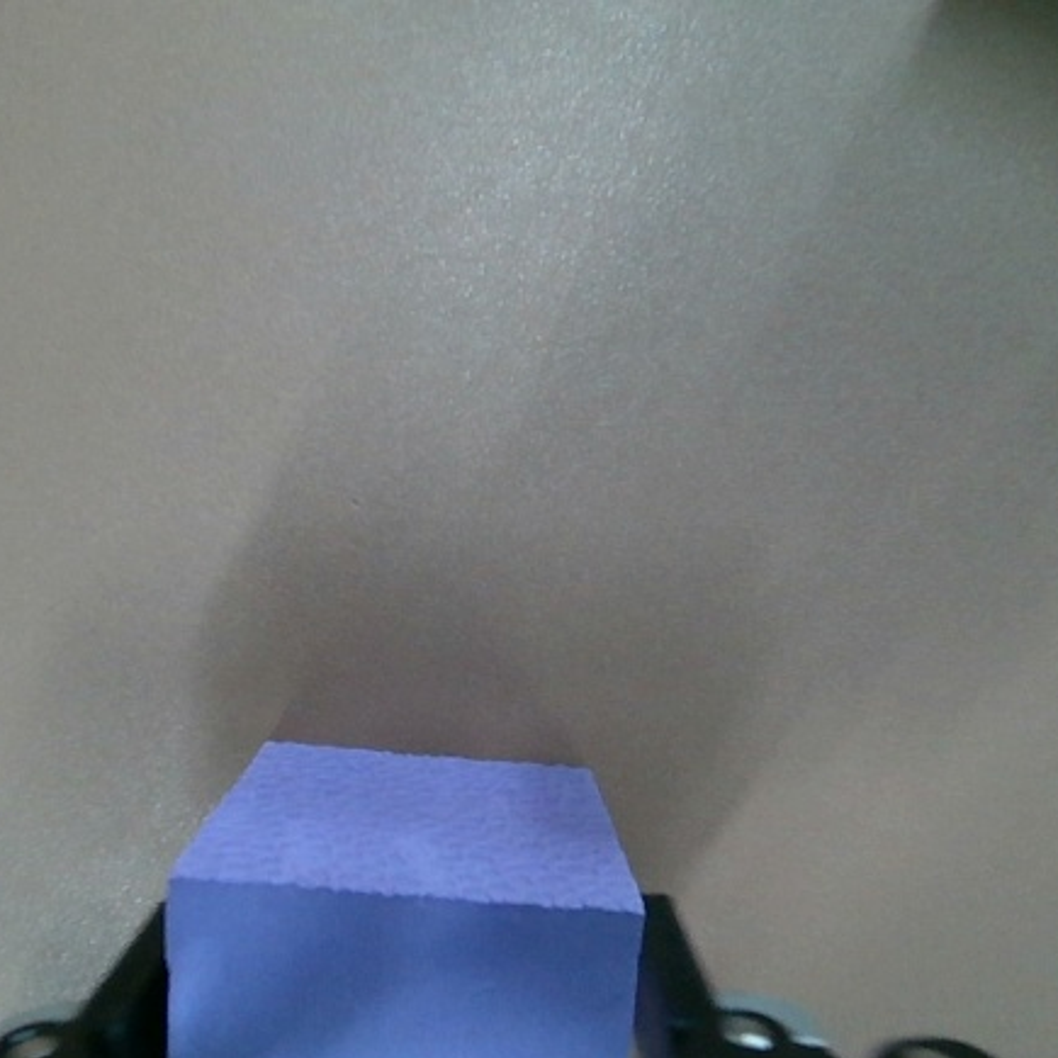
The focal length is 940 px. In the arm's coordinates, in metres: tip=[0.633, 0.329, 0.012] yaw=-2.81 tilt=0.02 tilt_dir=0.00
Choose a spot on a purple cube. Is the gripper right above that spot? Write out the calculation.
Purple cube: pixel (397, 961)
Spot straight below the gripper: (415, 930)
Offset right in the image ≈ 0.002 m
Offset up in the image ≈ 0.018 m, ignoring height (the point only appears below the landing spot because of the viewpoint)
Image right, in the arm's axes = (cos(yaw), sin(yaw)) = (cos(-2.81), sin(-2.81)) = (-0.946, -0.326)
Image up, in the arm's axes = (-sin(yaw), cos(yaw)) = (0.326, -0.946)
Move = offset right · image right + offset up · image up = 0.002 · (-0.946, -0.326) + 0.018 · (0.326, -0.946) = (0.004, -0.018) m
Target = tip + move = (0.633, 0.329) + (0.004, -0.018) = (0.637, 0.311) m
Distance to move = √(0.004² + (-0.018)²) = 0.018 m
Lined up (within 0.02 m)? 0.018 < 0.02, so yes
